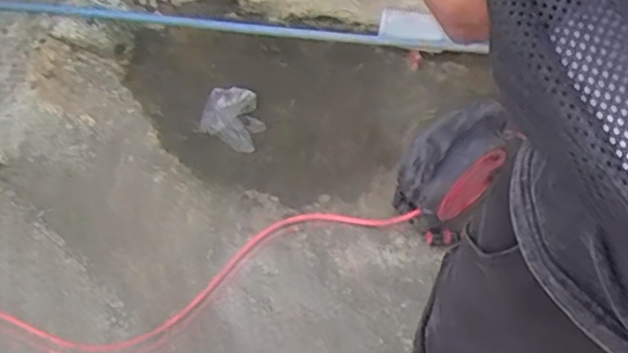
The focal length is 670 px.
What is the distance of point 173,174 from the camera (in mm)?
1526

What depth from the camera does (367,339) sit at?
1.29 meters

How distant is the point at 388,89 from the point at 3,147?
36.13 inches

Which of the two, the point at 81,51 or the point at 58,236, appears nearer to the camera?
the point at 58,236

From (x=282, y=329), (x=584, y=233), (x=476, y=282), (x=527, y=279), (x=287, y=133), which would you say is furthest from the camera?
(x=287, y=133)

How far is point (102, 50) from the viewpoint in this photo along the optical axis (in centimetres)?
172.1

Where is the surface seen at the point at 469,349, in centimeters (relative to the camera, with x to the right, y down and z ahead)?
(12.4, 13.8, 53.1)

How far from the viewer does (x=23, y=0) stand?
5.736 feet

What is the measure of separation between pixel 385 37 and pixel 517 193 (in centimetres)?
132.0

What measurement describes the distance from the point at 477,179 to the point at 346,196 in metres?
0.29

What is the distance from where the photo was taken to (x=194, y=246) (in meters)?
1.43

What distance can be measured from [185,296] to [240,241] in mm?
158

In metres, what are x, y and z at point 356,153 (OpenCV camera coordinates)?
(0.100, -0.054, 1.557)

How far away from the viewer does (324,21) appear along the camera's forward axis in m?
1.73

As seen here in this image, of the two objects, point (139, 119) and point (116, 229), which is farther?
point (139, 119)

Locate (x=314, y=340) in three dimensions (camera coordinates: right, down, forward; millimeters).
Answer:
(1, 318, 1299)

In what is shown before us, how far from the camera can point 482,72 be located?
161.2 centimetres

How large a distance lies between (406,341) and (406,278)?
0.13m

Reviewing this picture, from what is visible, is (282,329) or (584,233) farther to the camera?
(282,329)

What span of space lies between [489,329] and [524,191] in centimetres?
15.4

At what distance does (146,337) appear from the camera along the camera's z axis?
1.28 meters

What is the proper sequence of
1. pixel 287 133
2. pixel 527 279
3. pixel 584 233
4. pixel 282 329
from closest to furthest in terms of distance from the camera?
pixel 584 233 → pixel 527 279 → pixel 282 329 → pixel 287 133

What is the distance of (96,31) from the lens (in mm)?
1738
